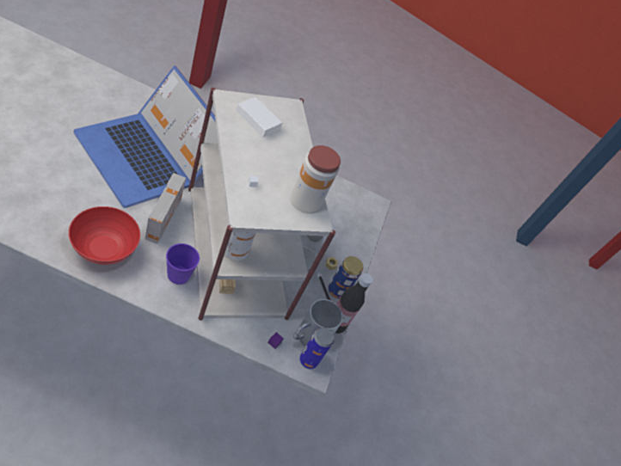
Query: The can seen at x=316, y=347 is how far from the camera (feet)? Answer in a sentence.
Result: The estimated depth of the can seen at x=316, y=347 from the camera is 4.9 ft.
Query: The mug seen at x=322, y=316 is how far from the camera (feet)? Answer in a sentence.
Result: The estimated depth of the mug seen at x=322, y=316 from the camera is 5.4 ft.
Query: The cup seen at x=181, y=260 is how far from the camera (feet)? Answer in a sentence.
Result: The estimated depth of the cup seen at x=181, y=260 from the camera is 5.4 ft.
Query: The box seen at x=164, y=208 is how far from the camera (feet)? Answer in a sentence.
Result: The estimated depth of the box seen at x=164, y=208 from the camera is 5.4 ft.
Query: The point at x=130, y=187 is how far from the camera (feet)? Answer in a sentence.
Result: The estimated depth of the point at x=130, y=187 from the camera is 5.8 ft.
